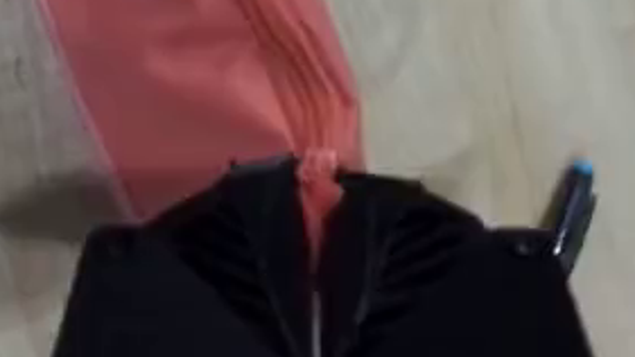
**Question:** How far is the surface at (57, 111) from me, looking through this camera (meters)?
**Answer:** 0.297 m or so.

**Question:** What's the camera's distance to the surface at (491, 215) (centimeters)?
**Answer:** About 33.4 cm.

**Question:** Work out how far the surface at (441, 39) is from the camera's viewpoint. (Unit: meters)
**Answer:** Somewhere near 0.326 m.

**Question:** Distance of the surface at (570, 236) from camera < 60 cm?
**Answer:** yes

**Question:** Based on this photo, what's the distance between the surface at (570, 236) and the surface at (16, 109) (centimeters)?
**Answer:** About 21.7 cm apart.

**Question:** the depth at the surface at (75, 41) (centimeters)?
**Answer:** It's roughly 27.7 cm from the lens.

